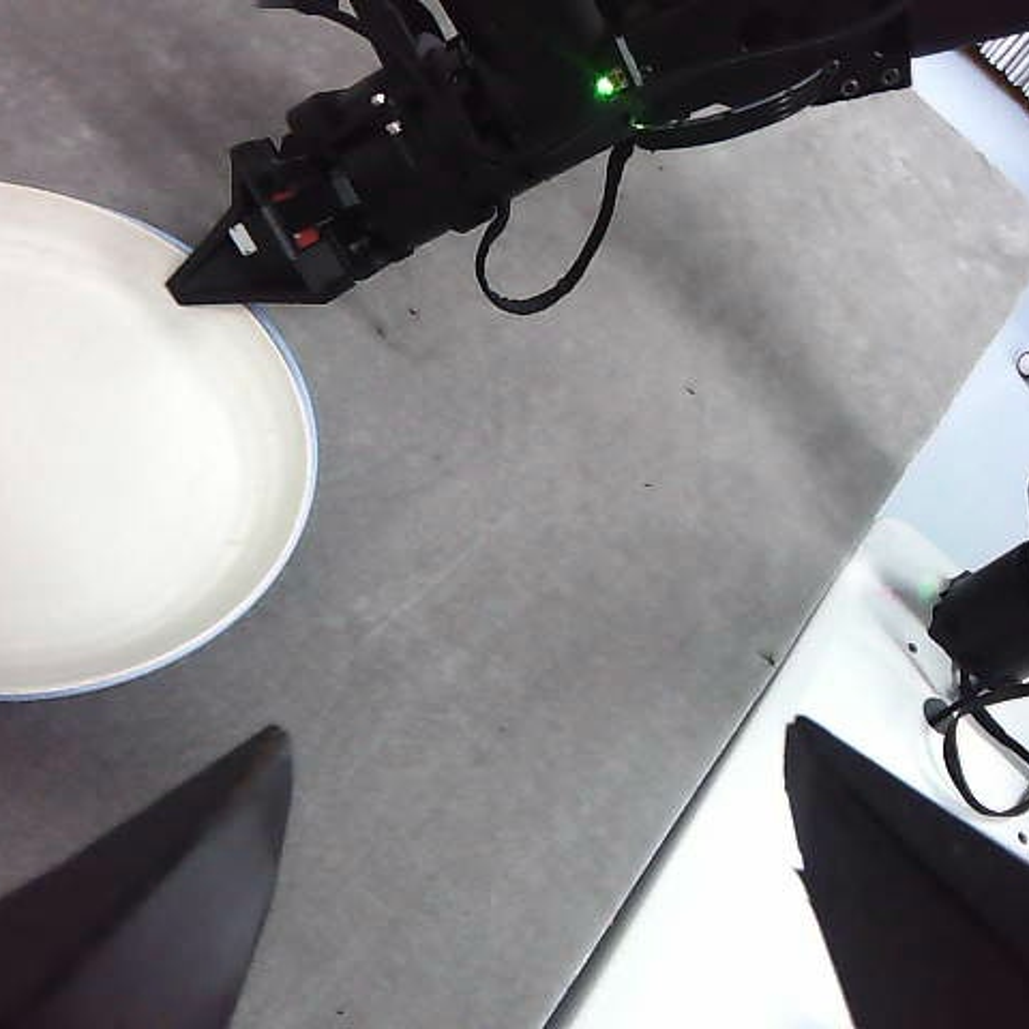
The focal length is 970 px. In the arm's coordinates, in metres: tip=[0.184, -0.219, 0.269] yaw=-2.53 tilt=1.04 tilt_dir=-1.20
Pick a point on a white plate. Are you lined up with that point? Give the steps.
White plate: pixel (35, 429)
Spot straight below the gripper: below the picture
Gap right in the picture ≈ -0.114 m
Gap up in the picture ≈ 0.180 m
Picture right, in the arm's axes = (cos(yaw), sin(yaw)) = (cos(-2.53), sin(-2.53)) = (-0.819, -0.574)
Picture up, in the arm's axes = (-sin(yaw), cos(yaw)) = (0.574, -0.819)
Move = gap right * picture right + gap up * picture up = -0.114 * (-0.819, -0.574) + 0.180 * (0.574, -0.819) = (0.197, -0.082) m
Target = tip + move = (0.184, -0.219) + (0.197, -0.082) = (0.381, -0.301) m
Length of the move = sqrt(0.197^2 + (-0.082)^2) = 0.213 m
Lined up (within 0.02 m)? 0.213 >= 0.02, so no
